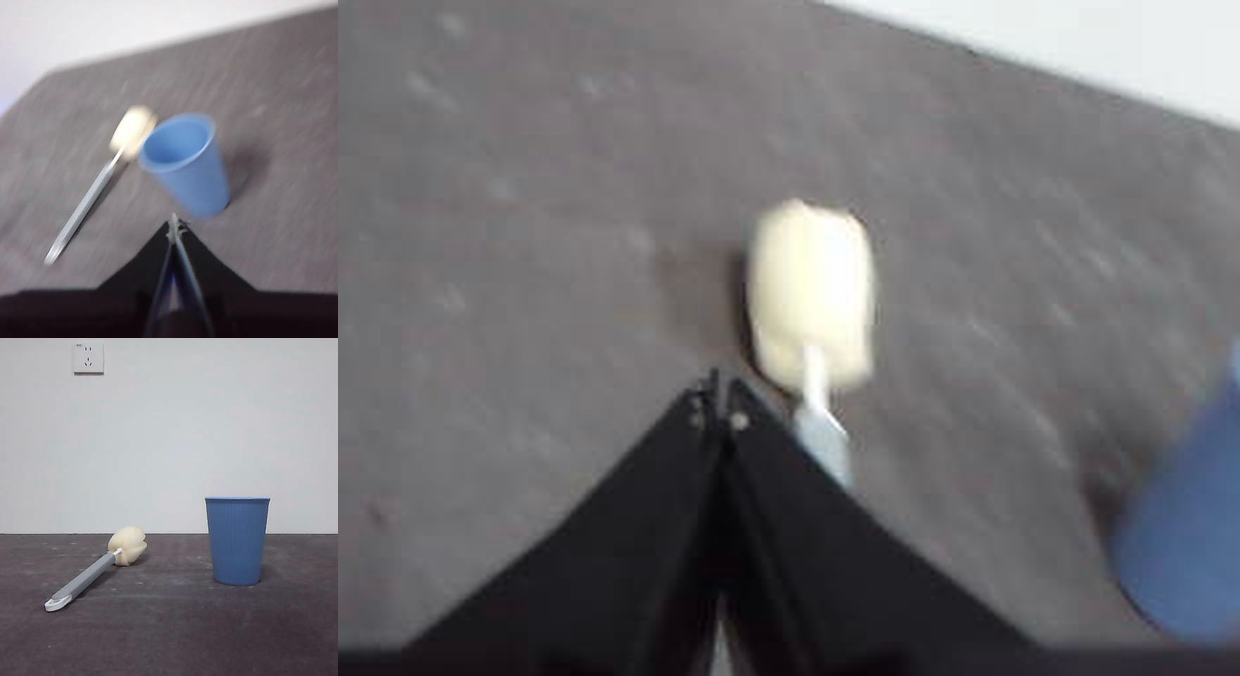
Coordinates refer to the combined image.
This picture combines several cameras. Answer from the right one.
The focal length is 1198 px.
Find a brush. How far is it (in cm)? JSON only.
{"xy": [807, 312], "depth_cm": 49.0}
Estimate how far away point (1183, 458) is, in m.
0.489
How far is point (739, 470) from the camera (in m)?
0.107
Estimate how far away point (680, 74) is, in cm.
70.4
